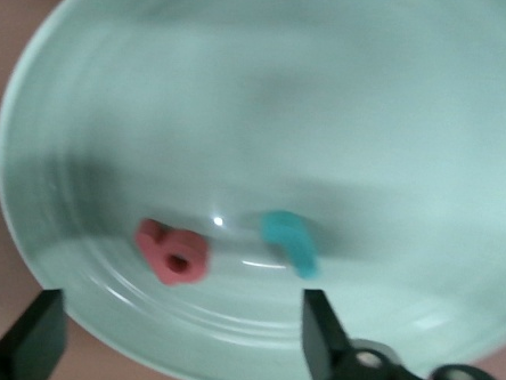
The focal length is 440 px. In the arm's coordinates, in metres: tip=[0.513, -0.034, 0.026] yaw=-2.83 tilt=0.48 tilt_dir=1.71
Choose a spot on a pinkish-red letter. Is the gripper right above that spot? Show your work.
Pinkish-red letter: at (174, 252)
Going straight down, the gripper lands at: (190, 264)
Offset right in the picture: about -0.005 m
Offset up in the picture: about 0.006 m
Picture right, in the arm's axes = (cos(yaw), sin(yaw)) = (cos(-2.83), sin(-2.83)) = (-0.952, -0.307)
Picture up, in the arm's axes = (-sin(yaw), cos(yaw)) = (0.307, -0.952)
Move = offset right * picture right + offset up * picture up = -0.005 * (-0.952, -0.307) + 0.006 * (0.307, -0.952) = (0.007, -0.004) m
Goal = tip + move = (0.513, -0.034) + (0.007, -0.004) = (0.520, -0.038) m
Distance to move = sqrt(0.007^2 + (-0.004)^2) = 0.008 m
Lined up (within 0.02 m)? 0.008 < 0.02, so yes
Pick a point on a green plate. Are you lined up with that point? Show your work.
Green plate: at (300, 40)
Going straight down, the gripper lands at: (190, 264)
Offset right in the picture: about 0.037 m
Offset up in the picture: about 0.092 m
Picture right, in the arm's axes = (cos(yaw), sin(yaw)) = (cos(-2.83), sin(-2.83)) = (-0.952, -0.307)
Picture up, in the arm's axes = (-sin(yaw), cos(yaw)) = (0.307, -0.952)
Move = offset right * picture right + offset up * picture up = 0.037 * (-0.952, -0.307) + 0.092 * (0.307, -0.952) = (-0.007, -0.099) m
Goal = tip + move = (0.513, -0.034) + (-0.007, -0.099) = (0.506, -0.133) m
Distance to move = sqrt((-0.007)^2 + (-0.099)^2) = 0.099 m
Lined up (within 0.02 m)? 0.099 >= 0.02, so no
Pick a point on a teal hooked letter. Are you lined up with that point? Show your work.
Teal hooked letter: at (290, 242)
Going straight down, the gripper lands at: (190, 264)
Offset right in the picture: about 0.039 m
Offset up in the picture: about 0.014 m
Picture right, in the arm's axes = (cos(yaw), sin(yaw)) = (cos(-2.83), sin(-2.83)) = (-0.952, -0.307)
Picture up, in the arm's axes = (-sin(yaw), cos(yaw)) = (0.307, -0.952)
Move = offset right * picture right + offset up * picture up = 0.039 * (-0.952, -0.307) + 0.014 * (0.307, -0.952) = (-0.033, -0.025) m
Goal = tip + move = (0.513, -0.034) + (-0.033, -0.025) = (0.480, -0.059) m
Distance to move = sqrt((-0.033)^2 + (-0.025)^2) = 0.041 m
Lined up (within 0.02 m)? 0.041 >= 0.02, so no
